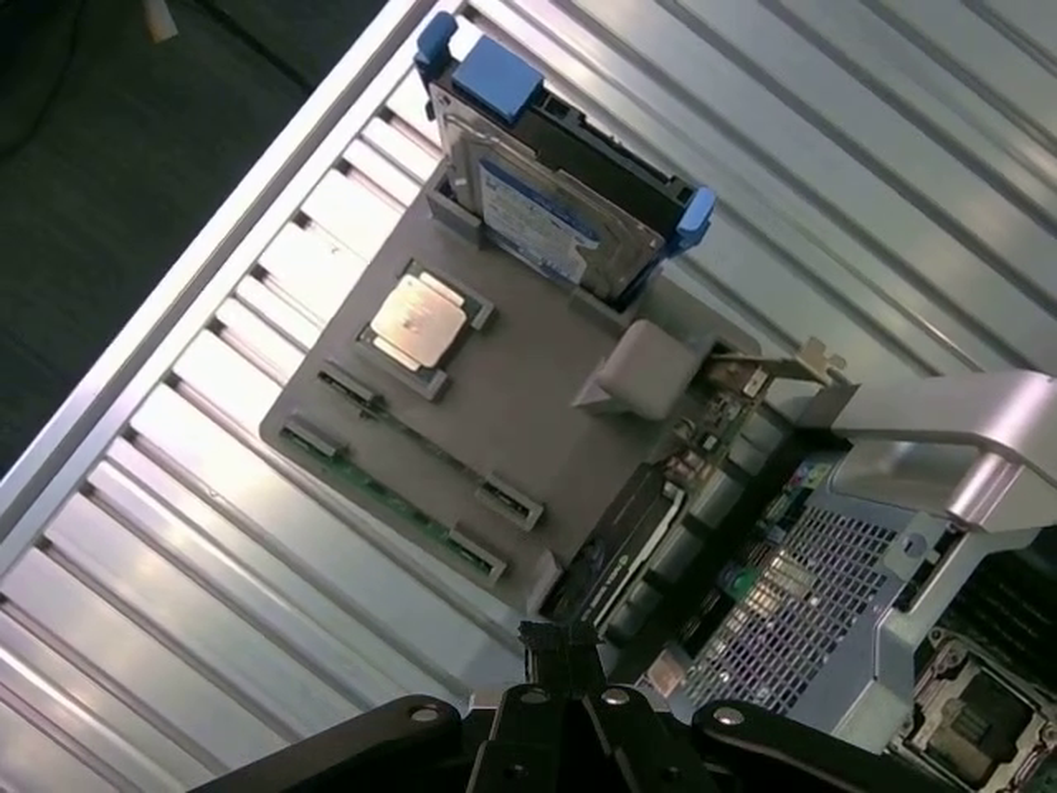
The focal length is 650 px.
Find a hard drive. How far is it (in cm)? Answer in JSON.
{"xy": [564, 197], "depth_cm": 24.6}
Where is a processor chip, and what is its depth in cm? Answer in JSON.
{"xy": [420, 321], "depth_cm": 35.9}
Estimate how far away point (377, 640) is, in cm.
37.3
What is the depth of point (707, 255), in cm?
38.7
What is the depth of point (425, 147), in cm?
38.3
